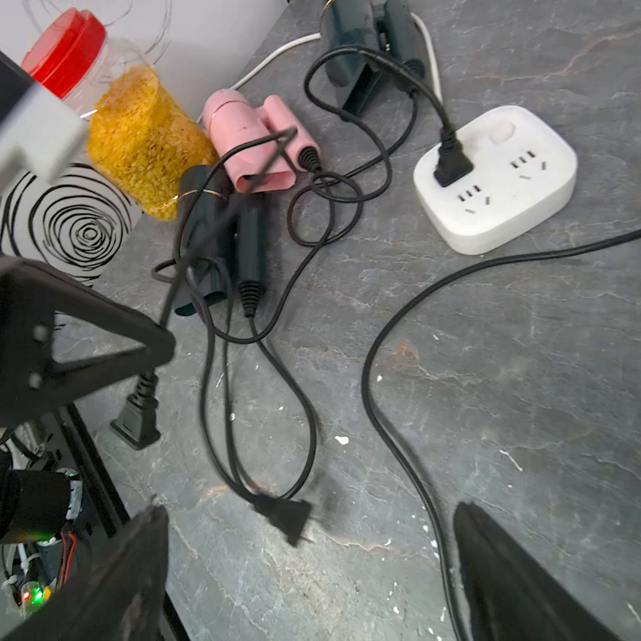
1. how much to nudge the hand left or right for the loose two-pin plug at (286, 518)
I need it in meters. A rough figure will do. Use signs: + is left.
0.02
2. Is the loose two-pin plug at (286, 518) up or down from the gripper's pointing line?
down
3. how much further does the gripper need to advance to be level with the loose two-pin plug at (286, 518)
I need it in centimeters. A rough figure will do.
12
